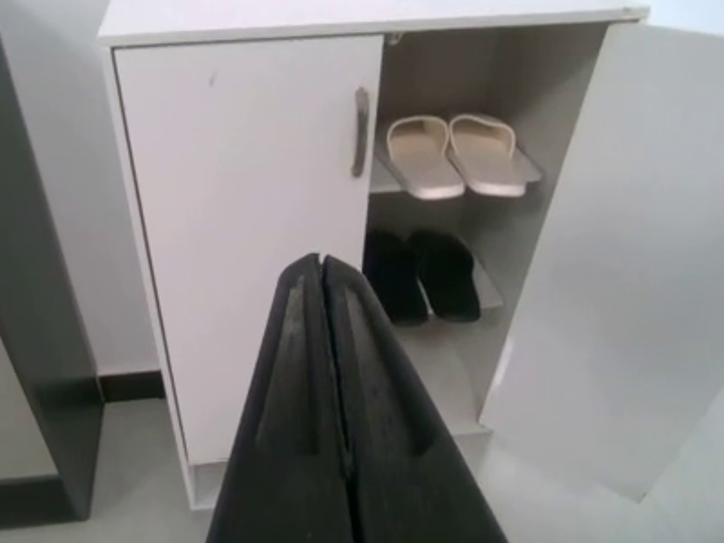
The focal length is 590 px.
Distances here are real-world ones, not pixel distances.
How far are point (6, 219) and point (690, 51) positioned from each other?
71.7 cm

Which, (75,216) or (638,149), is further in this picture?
(75,216)

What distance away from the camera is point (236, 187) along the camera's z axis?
1.892 feet

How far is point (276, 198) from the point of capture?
595 mm

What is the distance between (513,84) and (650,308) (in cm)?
31.8

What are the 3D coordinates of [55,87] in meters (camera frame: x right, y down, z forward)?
(-0.396, -0.239, 0.725)

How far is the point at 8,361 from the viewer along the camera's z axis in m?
0.635

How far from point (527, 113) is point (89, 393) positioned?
2.613 feet

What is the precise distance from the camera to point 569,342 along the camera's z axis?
770 millimetres

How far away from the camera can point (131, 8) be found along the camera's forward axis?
1.733ft

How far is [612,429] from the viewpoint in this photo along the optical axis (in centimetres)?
80.4

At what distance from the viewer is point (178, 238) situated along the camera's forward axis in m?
0.596

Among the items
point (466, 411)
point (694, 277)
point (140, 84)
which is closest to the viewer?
point (140, 84)

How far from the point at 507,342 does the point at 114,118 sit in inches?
22.26

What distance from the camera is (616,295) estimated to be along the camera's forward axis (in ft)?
2.332

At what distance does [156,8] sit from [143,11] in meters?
0.017

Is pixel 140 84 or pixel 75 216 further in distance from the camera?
pixel 75 216

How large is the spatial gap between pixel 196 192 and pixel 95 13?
0.308m

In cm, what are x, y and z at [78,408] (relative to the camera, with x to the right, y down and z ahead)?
(-45.1, 21.8, 87.9)

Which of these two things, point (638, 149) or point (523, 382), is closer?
point (638, 149)

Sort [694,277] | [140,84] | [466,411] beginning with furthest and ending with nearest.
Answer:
[466,411], [694,277], [140,84]

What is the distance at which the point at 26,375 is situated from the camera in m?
0.665

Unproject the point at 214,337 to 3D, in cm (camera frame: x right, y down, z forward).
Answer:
(-17.8, 7.9, 68.9)
